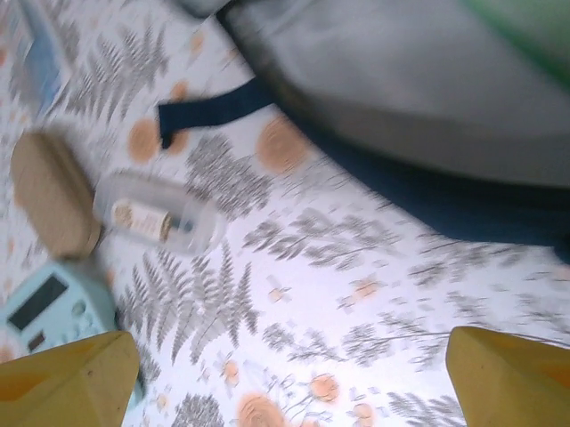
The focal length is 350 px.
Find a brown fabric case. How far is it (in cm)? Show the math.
Position in the image: (52, 189)
Endpoints: (24, 210), (85, 179)
Span in the image = sqrt((85 - 24)**2 + (210 - 179)**2) = 68 px
Physical span ~ 6.3 cm
Distance = focal length * physical span / span in the image = 350 * 6.3 / 68 = 32.4 cm
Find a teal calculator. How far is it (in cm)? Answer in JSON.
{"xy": [60, 307], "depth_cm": 31.2}
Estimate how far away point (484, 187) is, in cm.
17.3
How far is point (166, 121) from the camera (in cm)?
26.8
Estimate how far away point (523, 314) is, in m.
0.170
